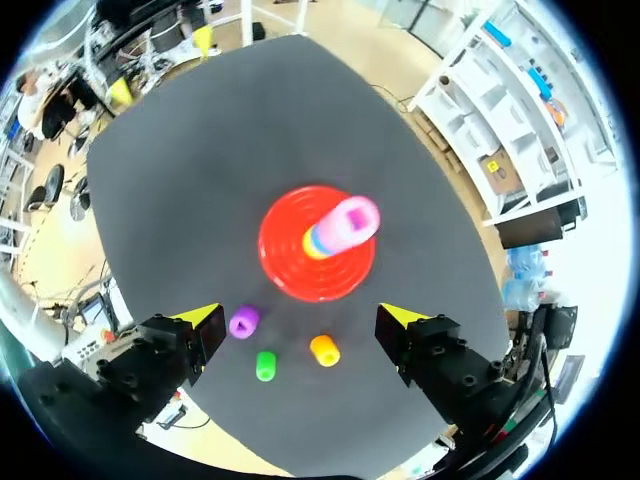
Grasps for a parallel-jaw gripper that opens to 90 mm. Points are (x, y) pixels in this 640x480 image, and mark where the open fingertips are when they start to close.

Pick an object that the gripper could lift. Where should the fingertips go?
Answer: [[229, 309], [262, 329]]

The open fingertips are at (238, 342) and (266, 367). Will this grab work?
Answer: No

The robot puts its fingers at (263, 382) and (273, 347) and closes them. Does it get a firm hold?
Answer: Yes

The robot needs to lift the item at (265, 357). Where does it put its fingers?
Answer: [[249, 360], [282, 366]]

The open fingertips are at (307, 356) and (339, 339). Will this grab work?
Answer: Yes

